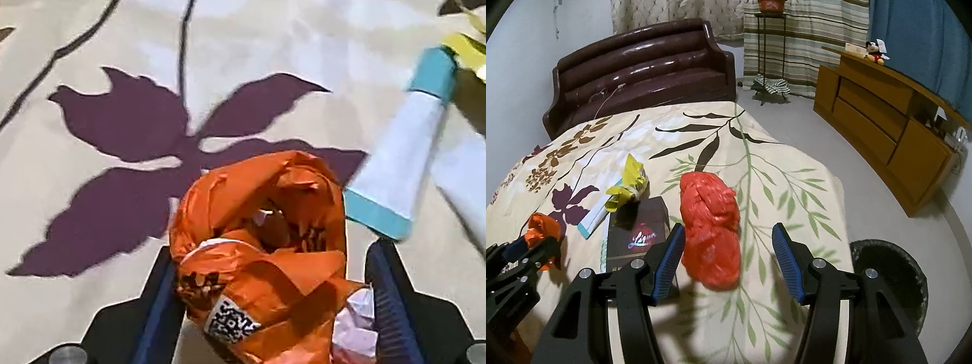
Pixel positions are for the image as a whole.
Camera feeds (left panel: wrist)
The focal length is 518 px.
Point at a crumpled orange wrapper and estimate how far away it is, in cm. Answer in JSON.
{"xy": [267, 240], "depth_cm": 11.1}
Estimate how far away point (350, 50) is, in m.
0.222
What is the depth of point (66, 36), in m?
0.226
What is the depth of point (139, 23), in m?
0.231
